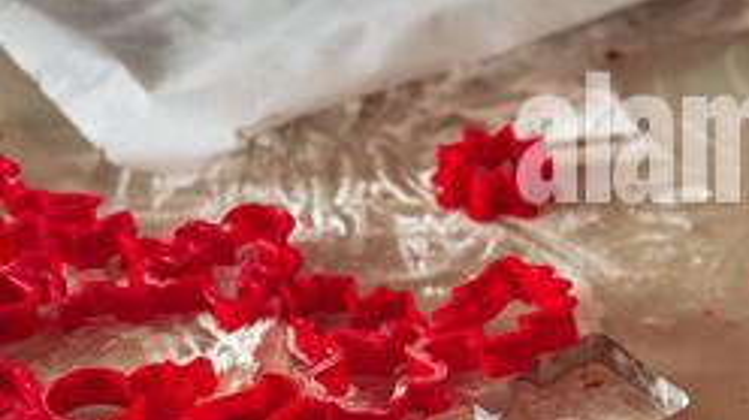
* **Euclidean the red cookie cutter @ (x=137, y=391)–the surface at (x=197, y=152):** 161 mm.
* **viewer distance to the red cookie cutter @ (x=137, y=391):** 997 mm.
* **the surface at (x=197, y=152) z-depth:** 1138 mm.
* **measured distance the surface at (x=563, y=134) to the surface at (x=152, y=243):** 179 mm.
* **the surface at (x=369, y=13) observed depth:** 1213 mm.
